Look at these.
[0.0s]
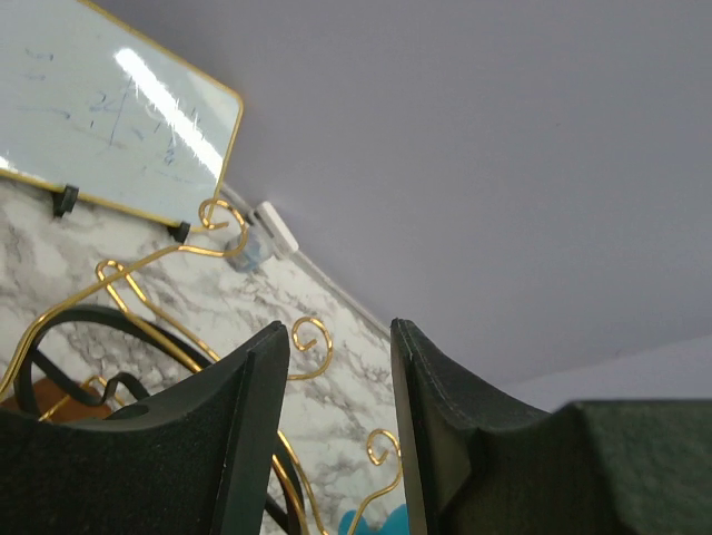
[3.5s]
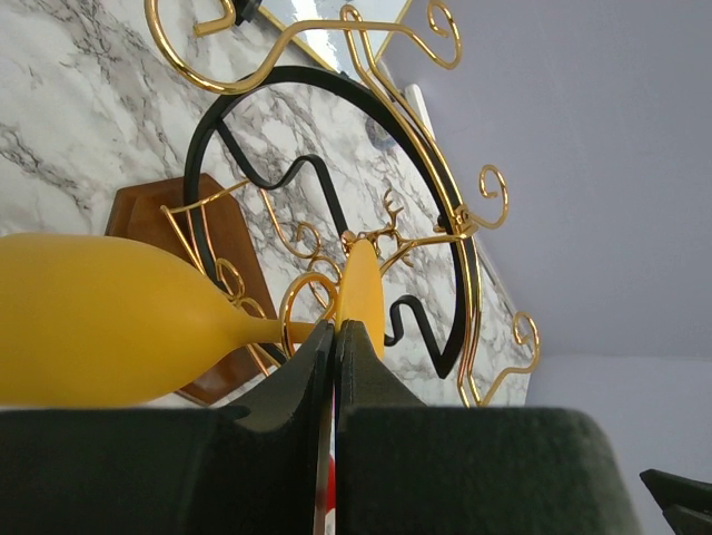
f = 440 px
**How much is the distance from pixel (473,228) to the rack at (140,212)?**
approx. 29.1 centimeters

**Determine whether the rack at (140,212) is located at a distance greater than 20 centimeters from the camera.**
yes

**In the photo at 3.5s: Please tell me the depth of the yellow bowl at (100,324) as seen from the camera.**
approx. 16.1 centimeters

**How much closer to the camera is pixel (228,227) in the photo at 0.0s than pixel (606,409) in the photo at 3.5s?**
24.3 centimeters

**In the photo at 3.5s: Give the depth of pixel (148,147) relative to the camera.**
approx. 40.6 centimeters

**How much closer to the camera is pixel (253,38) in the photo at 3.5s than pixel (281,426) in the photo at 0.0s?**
14.3 centimeters

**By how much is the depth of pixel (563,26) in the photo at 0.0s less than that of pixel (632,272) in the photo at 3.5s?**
30.9 centimeters

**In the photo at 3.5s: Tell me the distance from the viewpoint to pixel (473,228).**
approx. 25.1 centimeters

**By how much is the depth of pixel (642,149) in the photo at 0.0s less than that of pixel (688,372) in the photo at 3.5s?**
29.5 centimeters

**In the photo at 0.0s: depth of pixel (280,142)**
approx. 69.4 centimeters

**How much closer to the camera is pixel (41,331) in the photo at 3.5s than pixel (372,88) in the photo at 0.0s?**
45.7 centimeters

